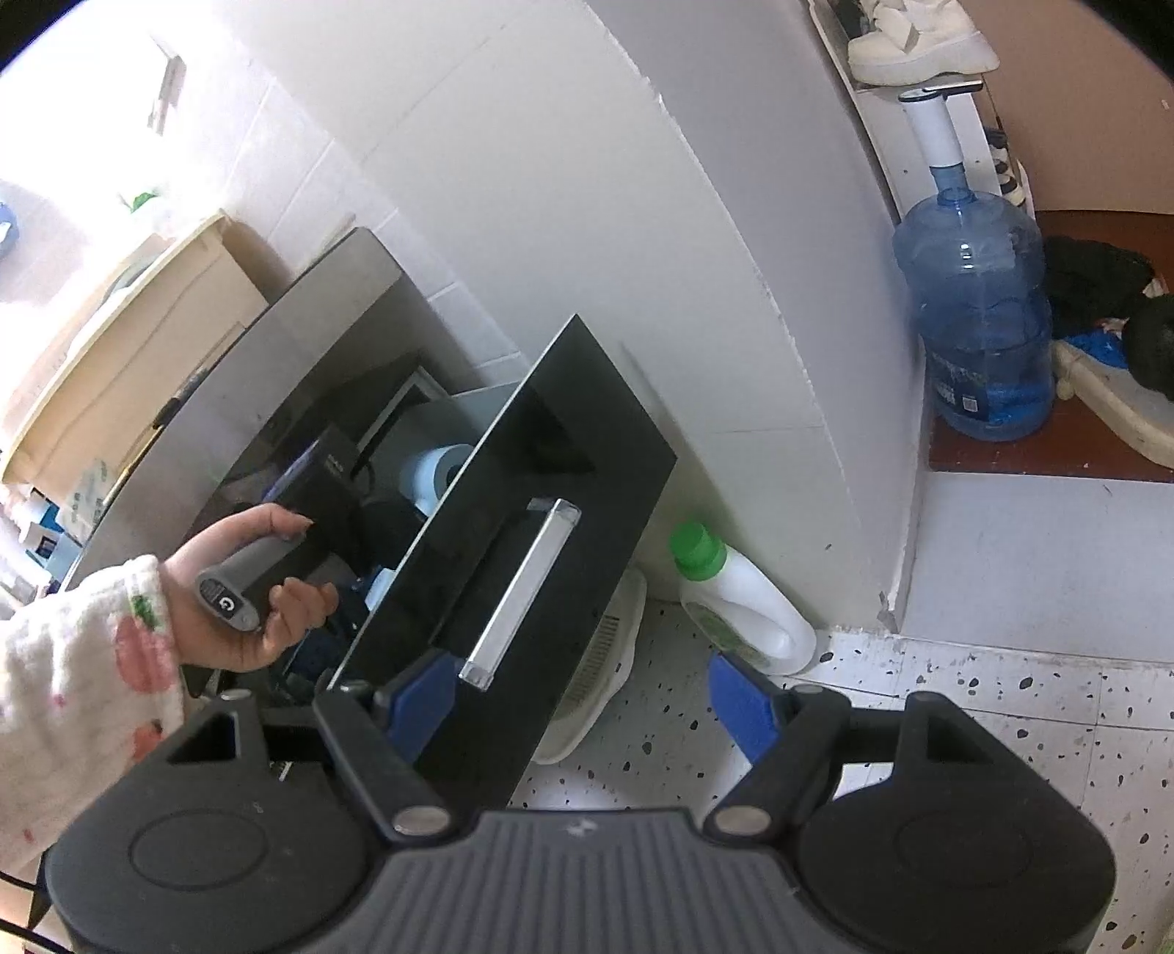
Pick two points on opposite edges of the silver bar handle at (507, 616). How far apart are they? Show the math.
Real span ≈ 14.2 cm
Opposite edges: (471, 684), (569, 502)
Span in the image = √((569 − 471)² + (684 − 502)²) = 207 px
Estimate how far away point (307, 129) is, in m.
0.359
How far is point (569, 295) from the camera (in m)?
0.438
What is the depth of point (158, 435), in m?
0.343
